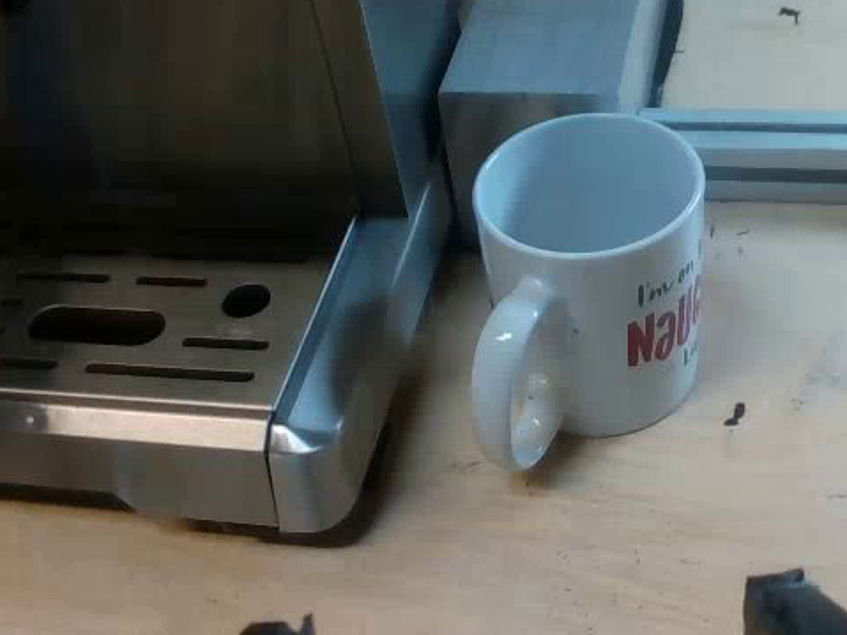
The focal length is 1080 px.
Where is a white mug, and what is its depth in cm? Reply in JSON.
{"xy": [603, 273], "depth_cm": 36.0}
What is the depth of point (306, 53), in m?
0.40
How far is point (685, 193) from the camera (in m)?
0.39
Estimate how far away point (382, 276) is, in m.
0.42
